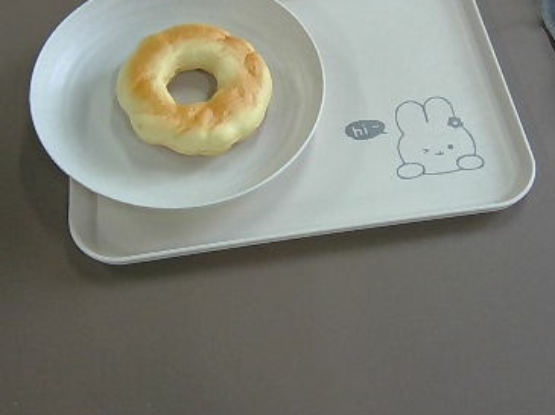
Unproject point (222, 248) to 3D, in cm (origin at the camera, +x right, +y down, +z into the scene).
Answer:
(-3.5, 2.6, 45.2)

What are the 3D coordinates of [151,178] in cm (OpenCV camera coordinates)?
(-8.4, -1.9, 47.2)

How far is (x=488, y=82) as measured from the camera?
50.8 cm

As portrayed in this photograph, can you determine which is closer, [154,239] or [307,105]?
[154,239]

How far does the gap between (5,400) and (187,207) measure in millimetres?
153

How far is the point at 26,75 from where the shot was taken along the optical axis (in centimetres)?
53.1

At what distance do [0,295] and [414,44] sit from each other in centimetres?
33.8

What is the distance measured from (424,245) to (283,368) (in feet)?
0.39

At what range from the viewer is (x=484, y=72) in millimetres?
512

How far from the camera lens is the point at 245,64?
48.4 centimetres

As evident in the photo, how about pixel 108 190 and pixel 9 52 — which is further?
pixel 9 52

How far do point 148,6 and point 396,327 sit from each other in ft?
0.97

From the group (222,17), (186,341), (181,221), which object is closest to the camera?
(186,341)

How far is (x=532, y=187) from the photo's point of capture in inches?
18.47

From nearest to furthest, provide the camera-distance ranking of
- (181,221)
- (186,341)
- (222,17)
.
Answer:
(186,341)
(181,221)
(222,17)

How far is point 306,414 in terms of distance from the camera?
0.41m

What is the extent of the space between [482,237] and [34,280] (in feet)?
0.94

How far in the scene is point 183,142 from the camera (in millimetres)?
461

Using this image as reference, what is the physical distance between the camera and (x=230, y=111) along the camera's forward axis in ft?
1.53

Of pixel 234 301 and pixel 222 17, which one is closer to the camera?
pixel 234 301

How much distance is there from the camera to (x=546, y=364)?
0.42 meters

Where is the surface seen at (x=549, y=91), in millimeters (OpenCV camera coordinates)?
(197, -84, 504)

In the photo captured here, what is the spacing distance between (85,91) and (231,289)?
18.0cm
